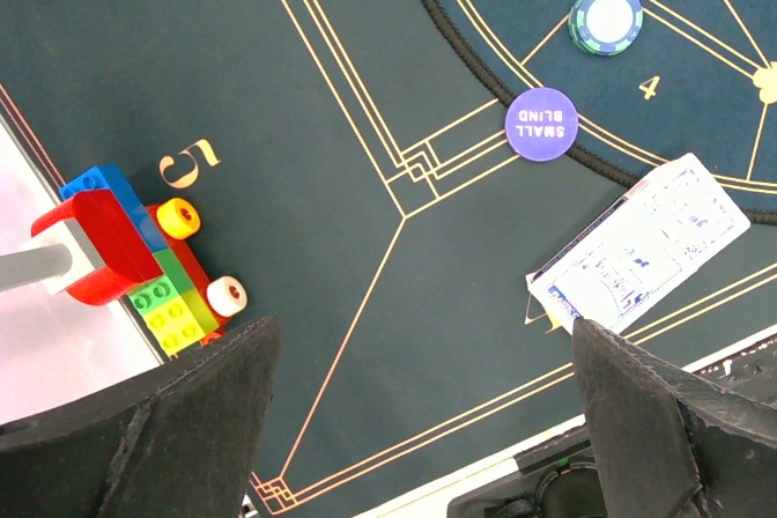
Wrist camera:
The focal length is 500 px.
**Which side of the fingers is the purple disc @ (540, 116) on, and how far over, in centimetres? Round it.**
7 centimetres to the right

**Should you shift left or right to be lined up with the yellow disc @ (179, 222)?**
Left

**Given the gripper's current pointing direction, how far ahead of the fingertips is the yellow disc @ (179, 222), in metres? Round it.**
0.16 metres

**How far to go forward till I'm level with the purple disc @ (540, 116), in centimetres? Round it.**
20 centimetres

